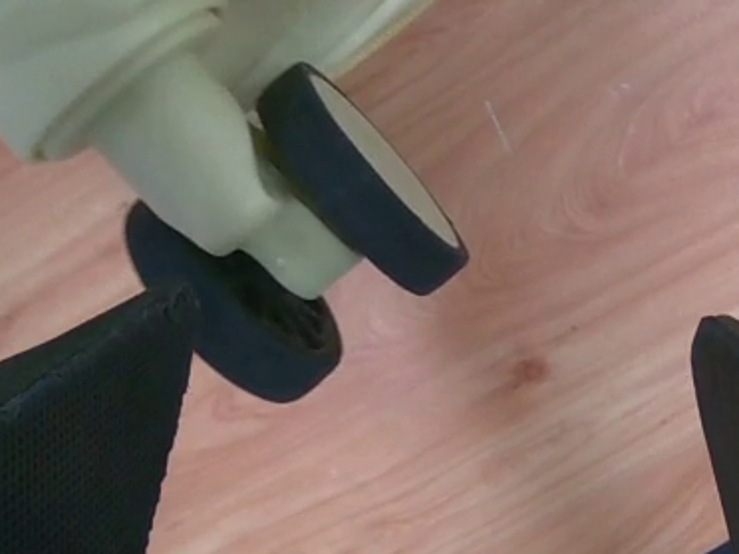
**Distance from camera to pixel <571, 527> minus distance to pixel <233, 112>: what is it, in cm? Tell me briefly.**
20.3 cm farther.

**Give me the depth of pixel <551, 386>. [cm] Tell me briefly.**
About 36.5 cm from the camera.

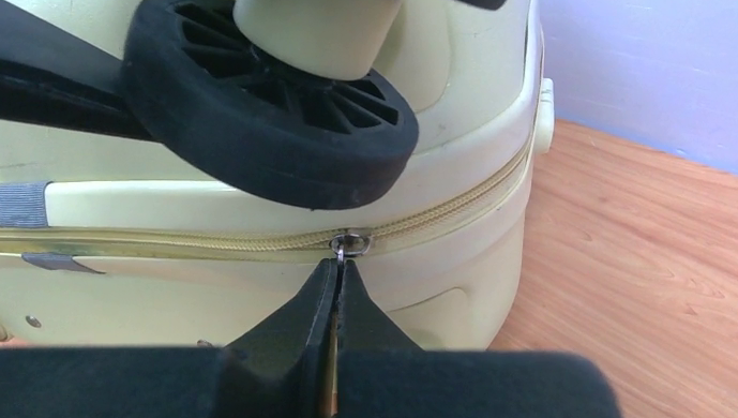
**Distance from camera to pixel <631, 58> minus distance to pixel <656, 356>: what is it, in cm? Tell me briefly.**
13.2 cm farther.

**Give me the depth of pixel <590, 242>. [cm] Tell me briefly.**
About 38.4 cm from the camera.

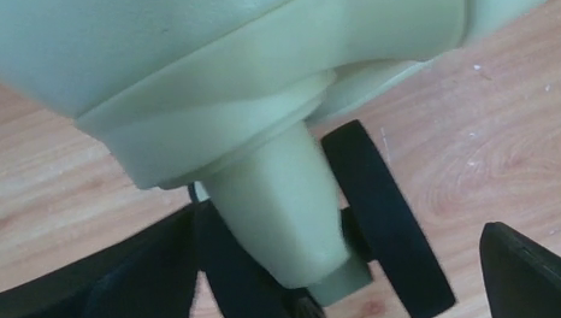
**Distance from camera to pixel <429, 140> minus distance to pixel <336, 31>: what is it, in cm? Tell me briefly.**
21.0 cm farther.

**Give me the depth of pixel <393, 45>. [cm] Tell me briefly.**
About 9.7 cm from the camera.

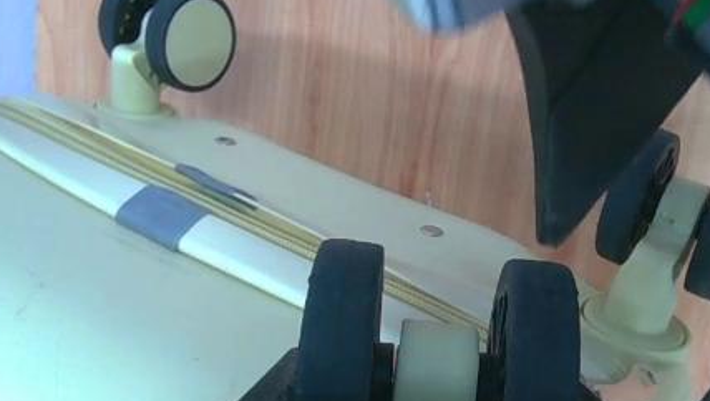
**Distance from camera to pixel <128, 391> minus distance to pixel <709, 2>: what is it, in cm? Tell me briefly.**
7.9 cm farther.

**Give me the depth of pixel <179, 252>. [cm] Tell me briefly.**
About 24.0 cm from the camera.

